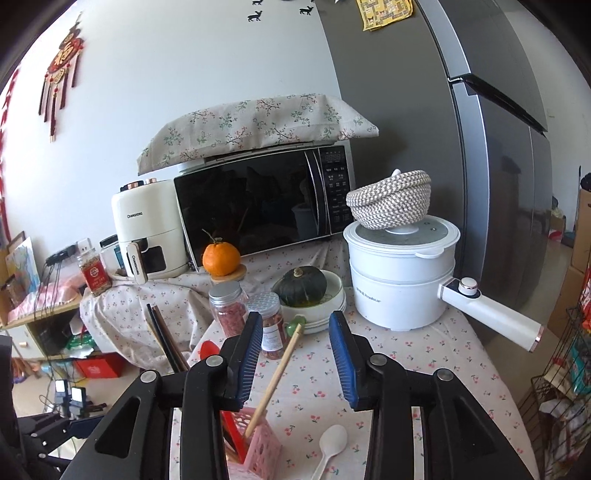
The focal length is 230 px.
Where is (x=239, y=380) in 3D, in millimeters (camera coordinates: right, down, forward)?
(-21, 43, 71)

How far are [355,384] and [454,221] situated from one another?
0.549 m

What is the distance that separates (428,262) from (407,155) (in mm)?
393

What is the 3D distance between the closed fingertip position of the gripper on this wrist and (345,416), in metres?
0.241

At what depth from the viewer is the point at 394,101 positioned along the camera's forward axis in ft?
1.629

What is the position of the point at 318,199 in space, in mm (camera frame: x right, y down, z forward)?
(55, -153, 563)

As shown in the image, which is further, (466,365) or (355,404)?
(466,365)

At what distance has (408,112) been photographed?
0.466 meters

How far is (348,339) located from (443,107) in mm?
563

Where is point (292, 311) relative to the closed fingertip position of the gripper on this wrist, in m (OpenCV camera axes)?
(-0.010, 0.058, 0.282)

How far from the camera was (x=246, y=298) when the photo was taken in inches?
15.25

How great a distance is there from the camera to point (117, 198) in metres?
0.487

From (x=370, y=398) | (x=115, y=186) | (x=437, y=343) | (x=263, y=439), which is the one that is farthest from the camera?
(x=115, y=186)

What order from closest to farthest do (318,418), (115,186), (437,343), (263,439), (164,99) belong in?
(263,439) < (318,418) < (437,343) < (164,99) < (115,186)

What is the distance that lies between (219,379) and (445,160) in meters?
0.591

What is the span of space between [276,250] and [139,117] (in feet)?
2.575

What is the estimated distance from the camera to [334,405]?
0.941 feet

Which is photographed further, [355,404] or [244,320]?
[244,320]

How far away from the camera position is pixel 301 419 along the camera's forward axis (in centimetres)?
27.3

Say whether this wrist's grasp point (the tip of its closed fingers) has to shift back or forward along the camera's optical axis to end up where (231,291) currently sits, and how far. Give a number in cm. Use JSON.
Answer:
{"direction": "forward", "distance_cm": 23.4}

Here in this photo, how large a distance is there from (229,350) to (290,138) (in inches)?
20.20

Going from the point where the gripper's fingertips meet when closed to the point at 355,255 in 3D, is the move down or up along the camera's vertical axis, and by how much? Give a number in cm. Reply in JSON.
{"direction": "up", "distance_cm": 4.4}

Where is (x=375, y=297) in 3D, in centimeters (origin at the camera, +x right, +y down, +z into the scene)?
(14.1, 6.7, 39.0)

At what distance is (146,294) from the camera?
1.806 ft

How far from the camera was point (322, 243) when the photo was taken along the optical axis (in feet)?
2.182

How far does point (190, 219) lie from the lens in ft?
1.660

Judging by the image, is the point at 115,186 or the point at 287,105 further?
the point at 115,186
